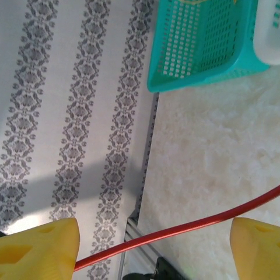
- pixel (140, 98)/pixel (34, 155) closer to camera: pixel (34, 155)
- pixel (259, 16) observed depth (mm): 250
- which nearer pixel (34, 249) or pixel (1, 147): pixel (34, 249)
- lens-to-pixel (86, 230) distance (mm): 690
